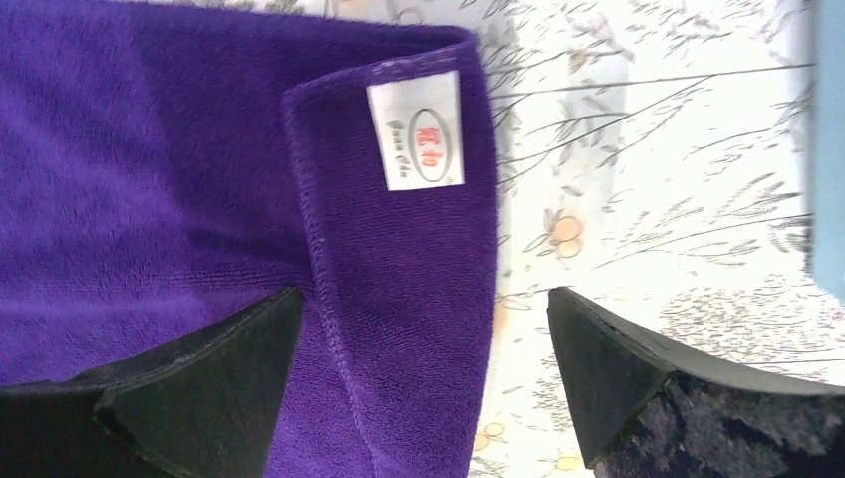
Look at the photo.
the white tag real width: 2.4 cm
